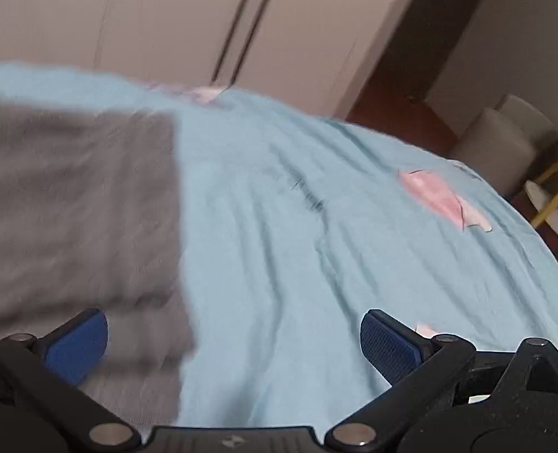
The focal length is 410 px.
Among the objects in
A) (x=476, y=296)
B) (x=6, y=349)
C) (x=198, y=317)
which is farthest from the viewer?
(x=476, y=296)

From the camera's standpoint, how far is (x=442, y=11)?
91.90 inches

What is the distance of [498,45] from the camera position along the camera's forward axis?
2.163 m

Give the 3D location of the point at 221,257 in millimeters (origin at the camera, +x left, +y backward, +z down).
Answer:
(49, -350, 27)

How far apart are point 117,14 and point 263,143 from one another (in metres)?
0.912

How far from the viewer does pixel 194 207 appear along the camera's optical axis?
37.9 centimetres

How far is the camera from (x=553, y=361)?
7.7cm

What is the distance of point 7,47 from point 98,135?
117.0 cm

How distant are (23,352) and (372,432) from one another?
0.233 feet

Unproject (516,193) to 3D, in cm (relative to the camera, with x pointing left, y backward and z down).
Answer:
(-124.0, -189.6, -16.0)

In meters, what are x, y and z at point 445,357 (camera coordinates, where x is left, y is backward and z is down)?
(-0.037, -0.084, 0.029)

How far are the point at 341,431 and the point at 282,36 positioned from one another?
1435 millimetres

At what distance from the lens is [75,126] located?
0.260m

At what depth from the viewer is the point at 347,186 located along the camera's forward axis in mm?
514

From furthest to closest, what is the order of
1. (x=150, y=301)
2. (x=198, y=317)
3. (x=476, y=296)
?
(x=476, y=296)
(x=198, y=317)
(x=150, y=301)

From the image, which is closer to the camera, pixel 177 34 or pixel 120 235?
pixel 120 235

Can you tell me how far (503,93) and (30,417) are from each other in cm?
266.0

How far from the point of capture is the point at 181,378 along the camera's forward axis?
9.42 inches

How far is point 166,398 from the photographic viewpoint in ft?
0.747

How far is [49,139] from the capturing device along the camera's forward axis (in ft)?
0.825

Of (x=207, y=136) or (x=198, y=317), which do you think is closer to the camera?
(x=198, y=317)

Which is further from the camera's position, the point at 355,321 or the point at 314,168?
the point at 314,168

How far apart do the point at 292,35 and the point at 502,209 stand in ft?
3.219
